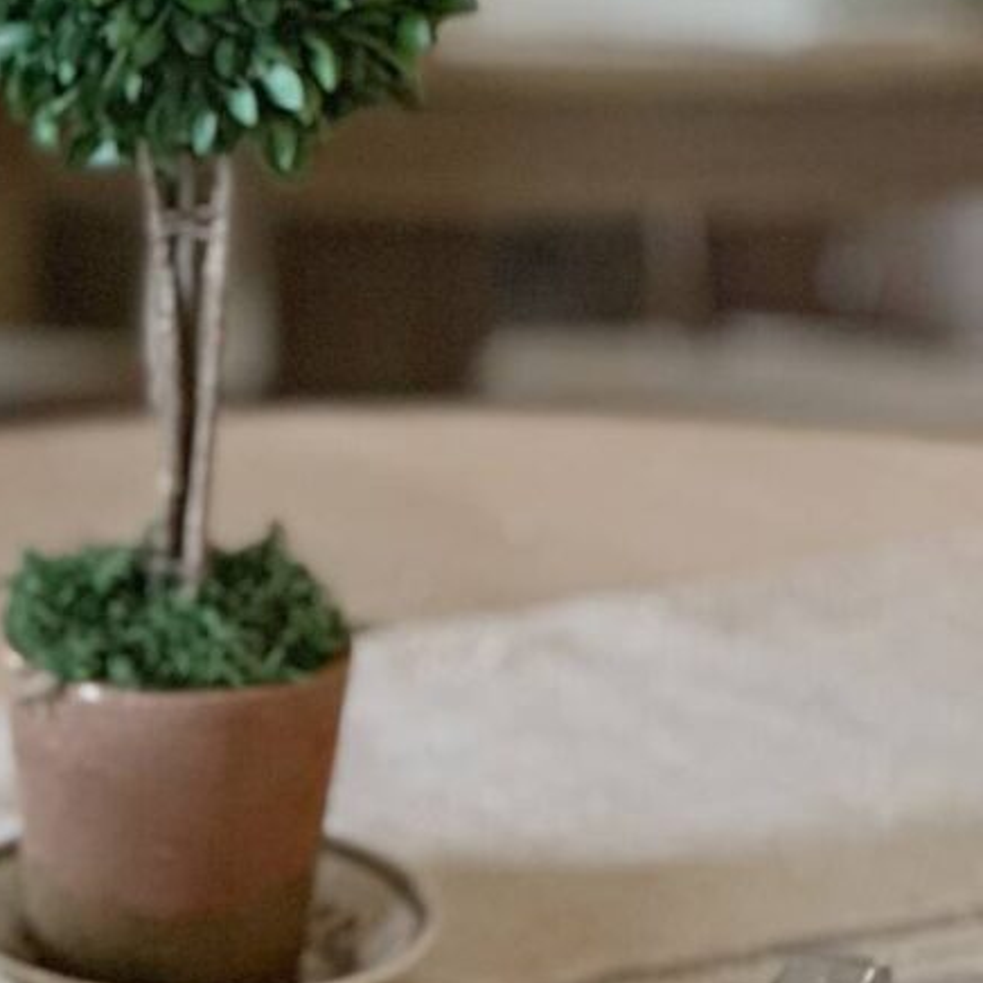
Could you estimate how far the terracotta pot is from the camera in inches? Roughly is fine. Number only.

42

